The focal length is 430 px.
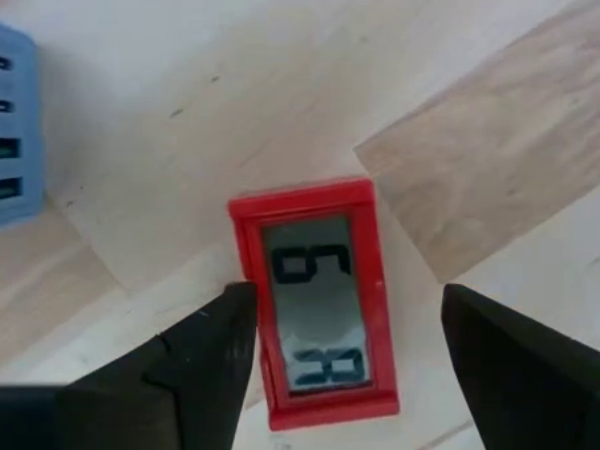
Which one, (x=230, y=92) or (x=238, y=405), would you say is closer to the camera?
(x=238, y=405)

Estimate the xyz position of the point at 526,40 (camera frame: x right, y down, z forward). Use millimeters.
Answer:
(57, -46, 107)

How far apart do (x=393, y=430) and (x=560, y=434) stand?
0.235 feet

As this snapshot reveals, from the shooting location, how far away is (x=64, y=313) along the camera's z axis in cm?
11.9

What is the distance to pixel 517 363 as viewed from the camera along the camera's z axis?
2.86 inches

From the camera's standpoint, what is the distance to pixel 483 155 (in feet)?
0.368

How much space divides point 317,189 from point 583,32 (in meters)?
0.078

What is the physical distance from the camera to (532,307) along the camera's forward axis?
12.0 cm

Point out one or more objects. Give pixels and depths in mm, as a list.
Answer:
- red rectangle (316, 305): 111 mm

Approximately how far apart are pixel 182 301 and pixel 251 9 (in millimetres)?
77

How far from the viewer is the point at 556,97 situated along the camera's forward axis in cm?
11.0

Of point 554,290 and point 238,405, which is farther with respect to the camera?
point 554,290

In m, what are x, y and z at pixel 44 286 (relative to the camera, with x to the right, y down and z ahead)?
(-0.069, 0.017, 0.118)

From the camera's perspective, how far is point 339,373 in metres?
0.114

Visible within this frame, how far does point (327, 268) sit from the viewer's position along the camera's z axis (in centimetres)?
10.9

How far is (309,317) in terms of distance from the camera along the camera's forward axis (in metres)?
0.112

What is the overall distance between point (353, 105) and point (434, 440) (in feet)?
0.328
